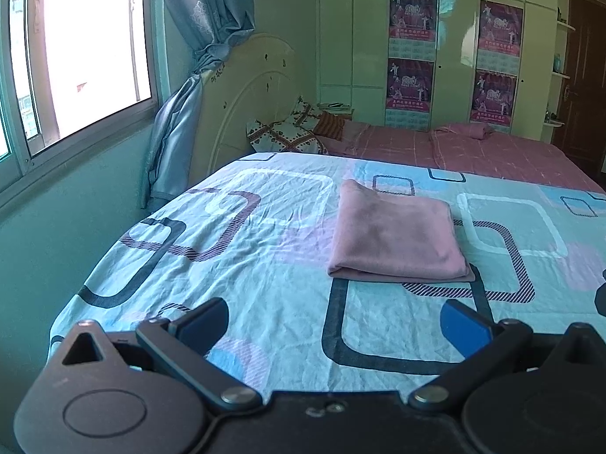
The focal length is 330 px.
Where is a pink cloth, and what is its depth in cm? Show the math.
Location: (389, 237)
Opposite edges: (335, 227), (458, 246)
Span in pixels = √((458 − 335)² + (246 − 227)²) = 124 px
Actual span ≈ 21.2 cm
Distance = focal length × actual span ÷ span in pixels = 330 × 21.2 ÷ 124 = 56.4 cm
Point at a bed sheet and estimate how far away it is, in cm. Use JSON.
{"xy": [247, 237], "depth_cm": 59.2}
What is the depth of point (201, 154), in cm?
109.7
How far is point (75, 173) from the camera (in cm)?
65.3
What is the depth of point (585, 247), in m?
0.575
